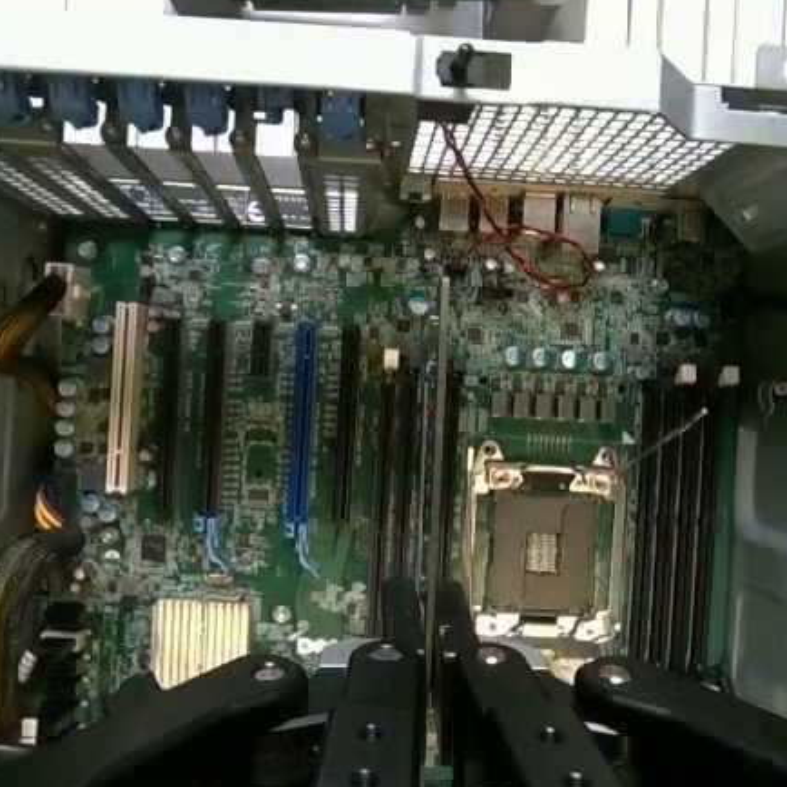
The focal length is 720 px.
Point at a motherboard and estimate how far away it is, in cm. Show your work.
Position in the image: (267, 452)
Edge pixels: (53, 473), (642, 452)
Span in pixels = sqrt((642 - 53)^2 + (473 - 452)^2) = 589 px
Actual span ≈ 27.6 cm
Depth = focal length * actual span / span in pixels = 720 * 27.6 / 589 = 33.7 cm
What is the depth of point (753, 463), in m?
0.333
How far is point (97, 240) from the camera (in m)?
0.334
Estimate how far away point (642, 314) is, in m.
0.341
